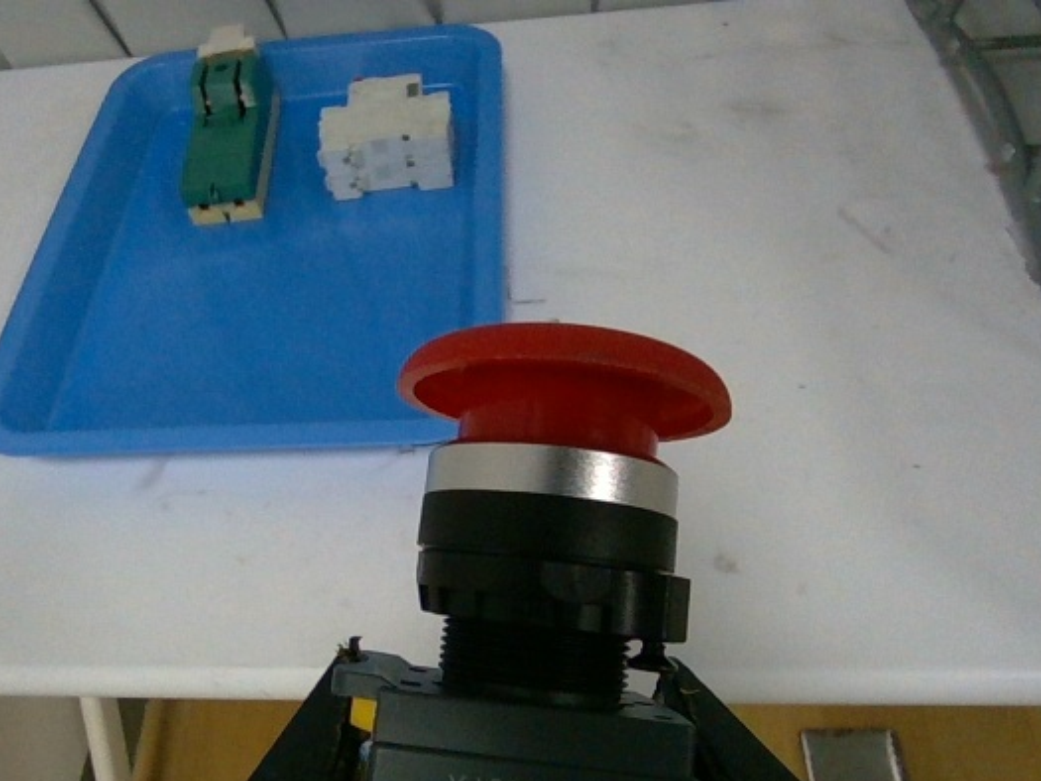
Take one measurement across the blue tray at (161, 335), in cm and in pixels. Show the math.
Physical span ≈ 26.8 cm
Opposite edges: (39, 248), (501, 234)
Span in pixels = √((501 - 39)² + (248 - 234)²) = 462 px
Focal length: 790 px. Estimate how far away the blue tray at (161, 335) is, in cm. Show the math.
Depth = focal length × physical span / span in pixels = 790 × 26.8 / 462 = 45.8 cm
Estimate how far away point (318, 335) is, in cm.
43.0
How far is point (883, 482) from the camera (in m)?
0.343
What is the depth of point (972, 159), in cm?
44.2
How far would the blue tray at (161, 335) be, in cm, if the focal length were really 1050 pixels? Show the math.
Depth = focal length × physical span / span in pixels = 1050 × 26.8 / 462 = 60.9 cm
